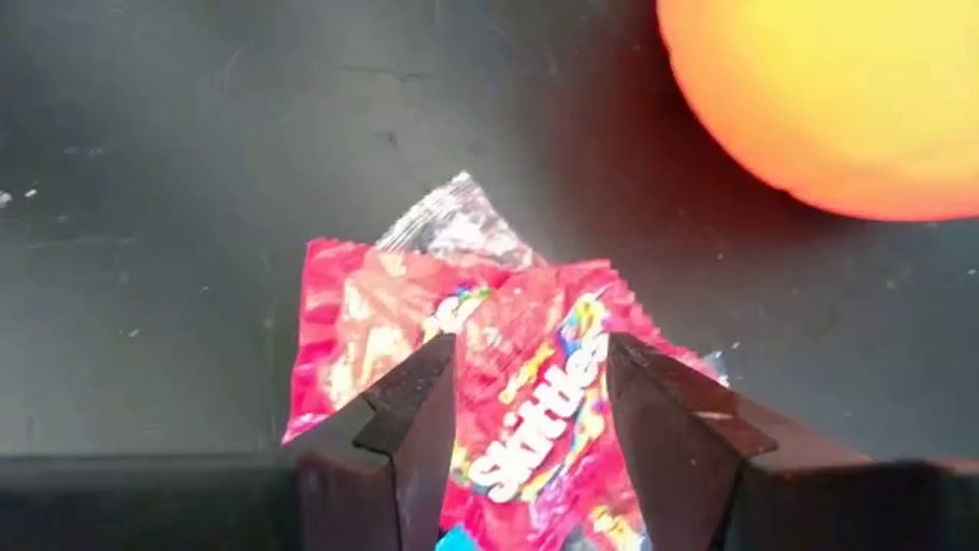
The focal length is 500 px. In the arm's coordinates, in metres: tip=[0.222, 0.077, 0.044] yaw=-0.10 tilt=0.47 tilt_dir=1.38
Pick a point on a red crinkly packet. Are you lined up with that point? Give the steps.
Red crinkly packet: at (539, 495)
Spot straight below the gripper: (522, 349)
Error right in the image ≈ 0.004 m
Error up in the image ≈ -0.041 m
Image right, in the arm's axes = (cos(yaw), sin(yaw)) = (cos(-0.10), sin(-0.10)) = (0.995, -0.100)
Image up, in the arm's axes = (-sin(yaw), cos(yaw)) = (0.100, 0.995)
Move = error right × image right + error up × image up = 0.004 × (0.995, -0.100) + (-0.041) × (0.100, 0.995) = (0.000, -0.041) m
Target = tip + move = (0.222, 0.077) + (0.000, -0.041) = (0.222, 0.036) m
Length of the move = √(0.000² + (-0.041)²) = 0.041 m
Lined up (within 0.02 m)? 0.041 ≥ 0.02, so no
